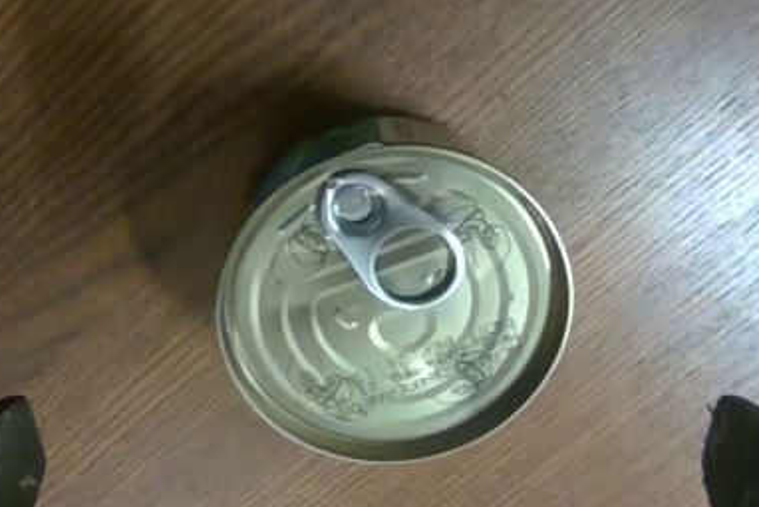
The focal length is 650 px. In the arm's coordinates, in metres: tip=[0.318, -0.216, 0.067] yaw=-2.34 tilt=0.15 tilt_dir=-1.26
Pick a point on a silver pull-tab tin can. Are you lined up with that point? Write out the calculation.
Silver pull-tab tin can: pixel (394, 307)
Where the gripper would land: (363, 296)
Gap right in the picture ≈ 0.006 m
Gap up in the picture ≈ -0.002 m
Picture right, in the arm's axes = (cos(yaw), sin(yaw)) = (cos(-2.34), sin(-2.34)) = (-0.696, -0.718)
Picture up, in the arm's axes = (-sin(yaw), cos(yaw)) = (0.718, -0.696)
Move = gap right · picture right + gap up · picture up = 0.006 · (-0.696, -0.718) + (-0.002) · (0.718, -0.696) = (-0.006, -0.003) m
Target = tip + move = (0.318, -0.216) + (-0.006, -0.003) = (0.312, -0.219) m
Length of the move = √((-0.006)² + (-0.003)²) = 0.007 m
Lined up (within 0.02 m)? 0.007 < 0.02, so yes
